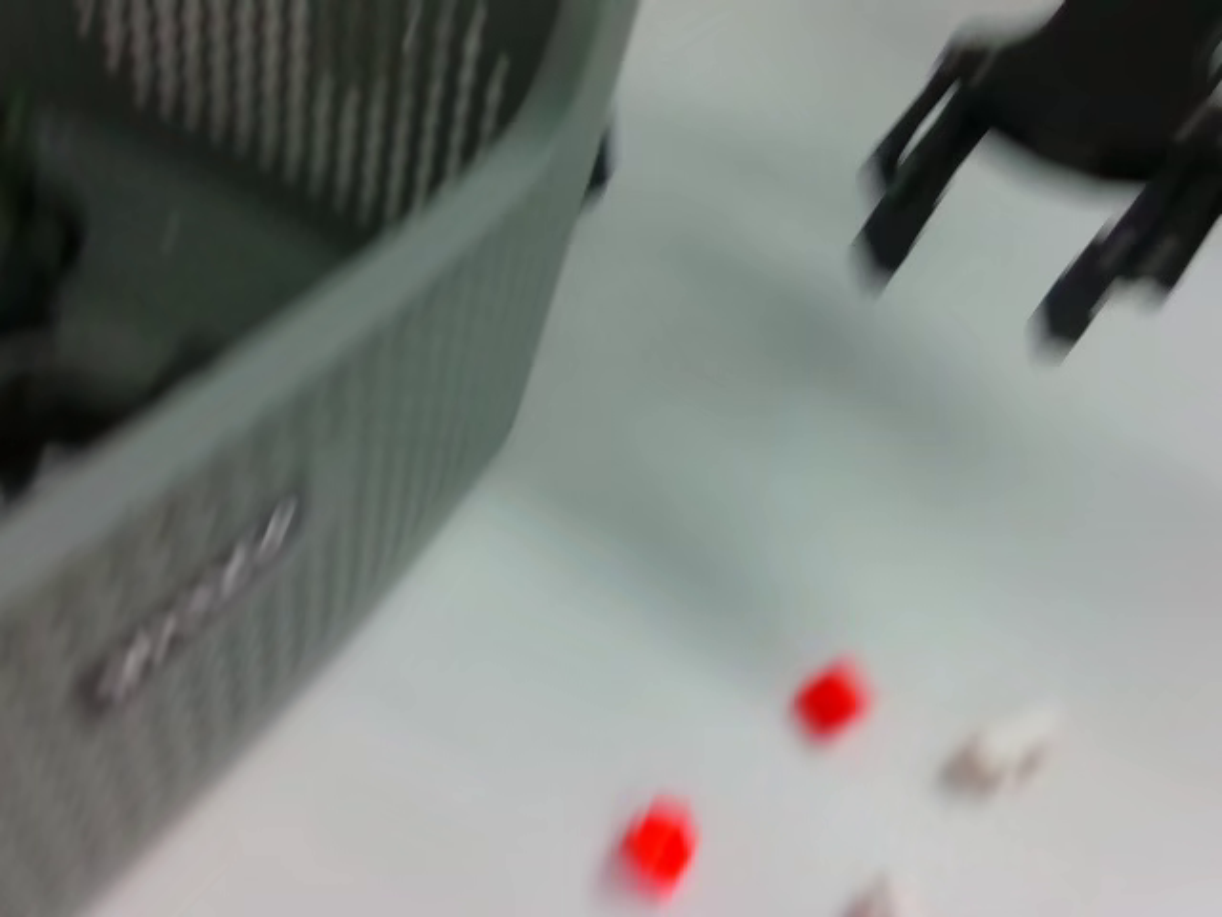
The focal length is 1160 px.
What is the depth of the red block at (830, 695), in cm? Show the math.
Physical size ≈ 1.6 cm
Endpoints: (816, 676), (851, 723)
Apparent size = sqrt((851 - 816)^2 + (723 - 676)^2) = 59 px
Depth = focal length * physical size / apparent size = 1160 * 1.6 / 59 = 31.5 cm
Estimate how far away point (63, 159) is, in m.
0.397
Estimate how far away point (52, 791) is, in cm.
20.7
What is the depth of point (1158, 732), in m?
0.357
